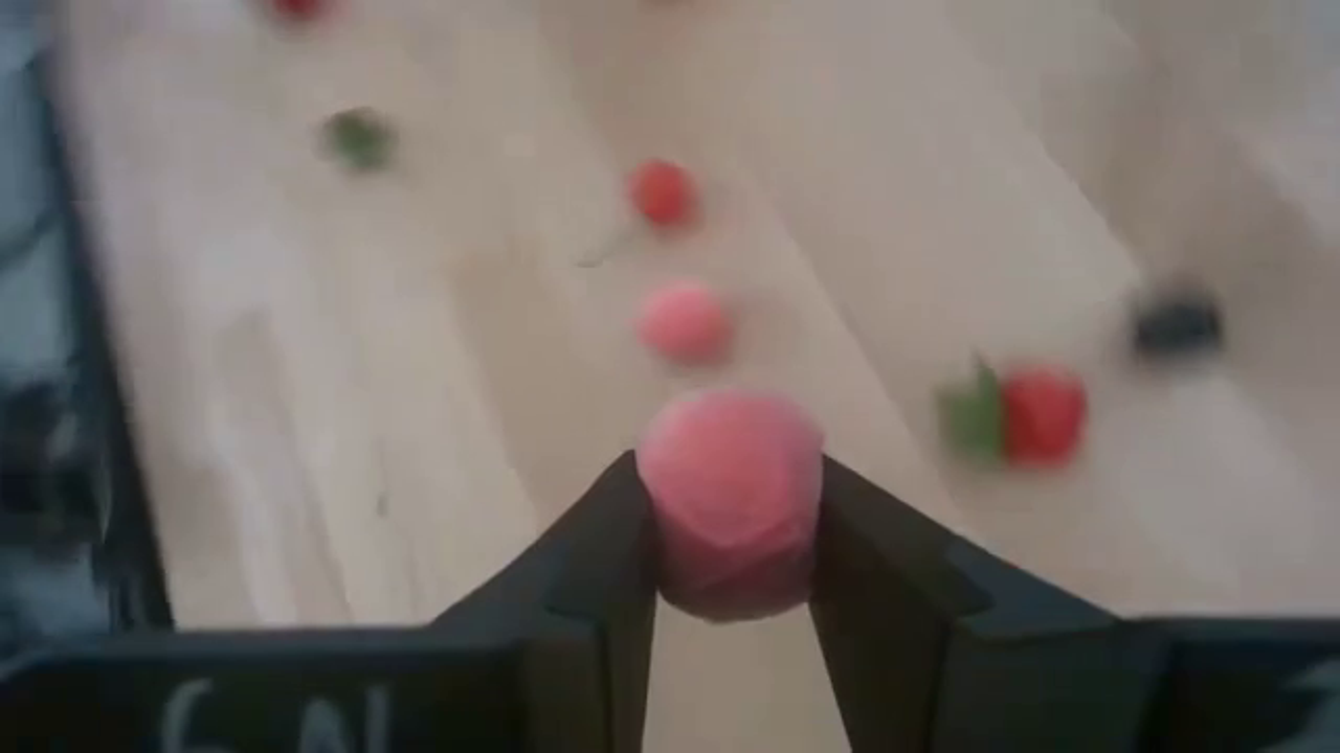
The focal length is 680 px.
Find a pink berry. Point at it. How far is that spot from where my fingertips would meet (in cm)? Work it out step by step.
Where the fingertips would meet: at (738, 493), depth ~ 10.9 cm
Pink berry: at (727, 498), depth ~ 8.7 cm
Ahead = object depth - fingertip depth = 8.7 - 10.9 = -2.2 cm
Right of the fingertips ~ -0.4 cm
Down from the fingertips ~ -0.3 cm
Straight-line distance = sqrt(ahead**2 + right**2 + down**2) = sqrt((-2.2)**2 + (-0.4)**2 + (-0.3)**2) = 2.3 cm
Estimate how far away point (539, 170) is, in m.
0.309
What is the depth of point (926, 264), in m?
0.252
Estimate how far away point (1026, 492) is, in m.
0.225
